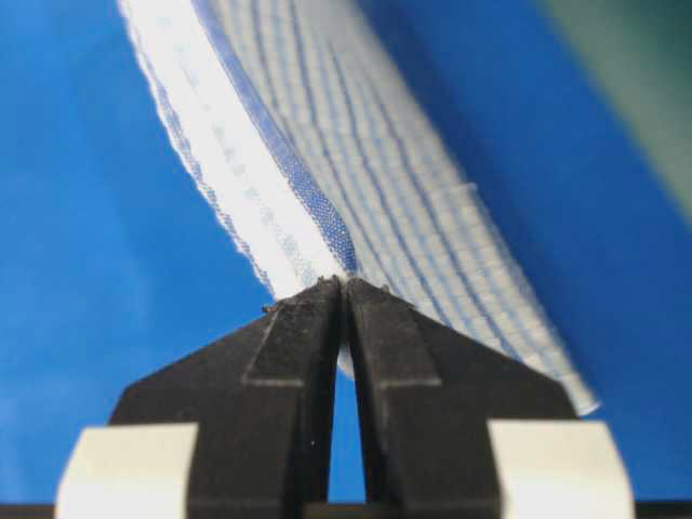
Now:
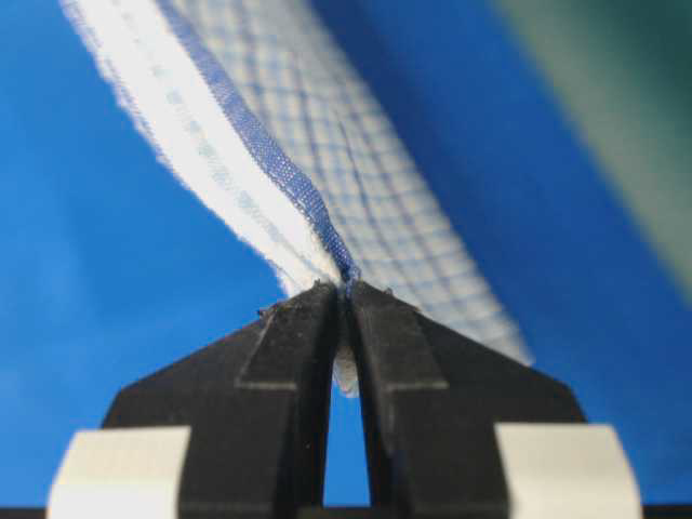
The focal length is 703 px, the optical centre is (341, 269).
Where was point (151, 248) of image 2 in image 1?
[230, 269]
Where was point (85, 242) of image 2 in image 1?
[170, 262]
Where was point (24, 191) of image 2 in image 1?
[119, 215]
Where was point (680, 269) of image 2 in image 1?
out of view
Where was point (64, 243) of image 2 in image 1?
[151, 263]
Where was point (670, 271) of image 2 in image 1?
out of view
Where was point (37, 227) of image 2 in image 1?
[128, 247]
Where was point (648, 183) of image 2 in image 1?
out of view
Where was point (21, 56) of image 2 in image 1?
[125, 98]
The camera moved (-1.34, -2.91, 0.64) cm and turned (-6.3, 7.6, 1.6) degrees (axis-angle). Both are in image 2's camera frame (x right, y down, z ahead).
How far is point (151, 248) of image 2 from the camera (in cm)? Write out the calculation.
In image 1: (230, 269)
Lens distortion: small
With the camera's turn undone = (230, 269) rotated by (6.3, -7.6, -1.6) degrees = (130, 195)
Shift in y = 195 - 248 = -53 px
Pixels from centre = 195 - 269 = -74 px
Depth = (focal length · move down - pixels from centre · move ahead) / shift = (703 · (-2.91) - (-74) · 0.64) / (-53) = (-2045.73 - (-47.36)) / (-53) = -1998.37 / (-53) = 37.7 cm
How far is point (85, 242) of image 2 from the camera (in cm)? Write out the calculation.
In image 1: (170, 262)
Lens distortion: small
With the camera's turn undone = (170, 262) rotated by (6.3, -7.6, -1.6) degrees = (64, 189)
Shift in y = 189 - 242 = -53 px
Pixels from centre = 189 - 269 = -80 px
Depth = (focal length · move down - pixels from centre · move ahead) / shift = (703 · (-2.91) - (-80) · 0.64) / (-53) = (-2045.73 - (-51.2)) / (-53) = -1994.53 / (-53) = 37.6 cm
